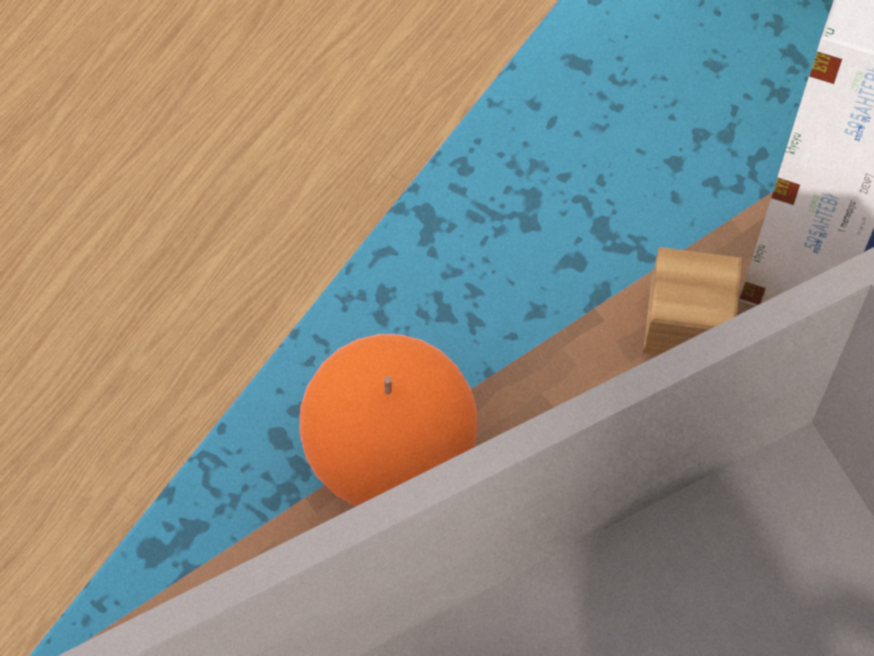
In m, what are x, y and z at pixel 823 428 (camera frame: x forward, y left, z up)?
(0.823, -0.140, -0.036)

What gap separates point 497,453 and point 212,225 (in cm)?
122.0

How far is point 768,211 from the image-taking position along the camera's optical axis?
787 millimetres

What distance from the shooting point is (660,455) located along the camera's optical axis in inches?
30.29

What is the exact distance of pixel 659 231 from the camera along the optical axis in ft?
2.849

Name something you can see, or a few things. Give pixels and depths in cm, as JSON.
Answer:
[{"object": "block", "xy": [689, 296], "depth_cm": 82.1}]

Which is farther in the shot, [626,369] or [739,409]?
[626,369]

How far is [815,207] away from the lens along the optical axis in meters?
0.774

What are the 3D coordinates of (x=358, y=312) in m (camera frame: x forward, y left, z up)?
(0.853, 0.029, 0.006)

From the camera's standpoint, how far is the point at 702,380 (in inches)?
28.40

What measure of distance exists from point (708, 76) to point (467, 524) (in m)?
0.255

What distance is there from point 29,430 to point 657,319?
3.549 ft

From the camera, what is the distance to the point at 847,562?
0.809 metres

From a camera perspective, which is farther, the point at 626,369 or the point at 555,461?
the point at 626,369

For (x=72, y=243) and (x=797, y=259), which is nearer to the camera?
(x=797, y=259)

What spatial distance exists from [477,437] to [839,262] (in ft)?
0.475

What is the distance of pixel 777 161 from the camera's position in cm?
88.2

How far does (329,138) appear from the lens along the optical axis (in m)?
1.930
